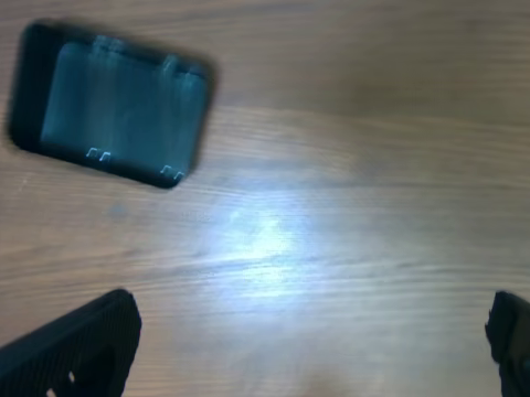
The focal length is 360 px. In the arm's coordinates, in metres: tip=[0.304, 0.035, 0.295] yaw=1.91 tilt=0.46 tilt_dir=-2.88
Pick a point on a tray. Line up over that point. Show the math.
Tray: at (109, 105)
Going straight down, the gripper lands at: (304, 219)
Gap right in the picture ≈ -0.215 m
Gap up in the picture ≈ 0.121 m
Picture right, in the arm's axes = (cos(yaw), sin(yaw)) = (cos(1.91), sin(1.91)) = (-0.333, 0.943)
Picture up, in the arm's axes = (-sin(yaw), cos(yaw)) = (-0.943, -0.333)
Move = gap right × picture right + gap up × picture up = -0.215 × (-0.333, 0.943) + 0.121 × (-0.943, -0.333) = (-0.043, -0.243) m
New position = tip + move = (0.304, 0.035) + (-0.043, -0.243) = (0.261, -0.208) m
Length of the move = √((-0.043)² + (-0.243)²) = 0.247 m
Lined up before the move (within 0.02 m)? 0.247 ≥ 0.02, so no
